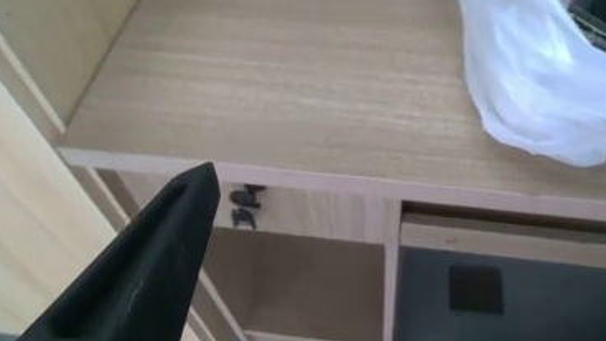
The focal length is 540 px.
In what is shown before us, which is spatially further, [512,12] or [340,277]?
[340,277]

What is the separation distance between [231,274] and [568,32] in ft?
2.207

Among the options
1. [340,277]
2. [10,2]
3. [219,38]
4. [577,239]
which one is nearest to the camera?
[10,2]

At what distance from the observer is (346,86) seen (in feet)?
1.788

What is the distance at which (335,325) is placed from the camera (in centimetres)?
100.6

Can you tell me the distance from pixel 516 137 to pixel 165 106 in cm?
32.6

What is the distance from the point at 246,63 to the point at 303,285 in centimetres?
58.6

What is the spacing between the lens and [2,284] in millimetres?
873

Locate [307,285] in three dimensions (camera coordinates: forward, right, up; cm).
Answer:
(105.5, 0.7, -22.3)

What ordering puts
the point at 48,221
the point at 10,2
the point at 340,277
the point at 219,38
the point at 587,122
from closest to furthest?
the point at 587,122 → the point at 10,2 → the point at 219,38 → the point at 48,221 → the point at 340,277

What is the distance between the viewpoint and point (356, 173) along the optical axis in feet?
1.576

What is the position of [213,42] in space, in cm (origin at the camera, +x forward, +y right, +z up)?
(59.8, -9.3, 13.3)

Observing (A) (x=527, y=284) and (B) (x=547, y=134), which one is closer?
(B) (x=547, y=134)

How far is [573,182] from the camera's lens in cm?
45.6

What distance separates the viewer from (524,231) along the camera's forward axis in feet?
1.769

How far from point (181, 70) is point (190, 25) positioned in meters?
0.068

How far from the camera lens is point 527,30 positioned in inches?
16.89

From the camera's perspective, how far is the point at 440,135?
1.633ft

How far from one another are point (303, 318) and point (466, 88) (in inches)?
24.58

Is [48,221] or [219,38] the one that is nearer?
[219,38]

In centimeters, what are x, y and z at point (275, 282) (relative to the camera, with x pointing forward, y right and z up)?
(106.3, -5.2, -21.7)

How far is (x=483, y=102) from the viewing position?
48.0 centimetres

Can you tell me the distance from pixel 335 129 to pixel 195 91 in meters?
0.145
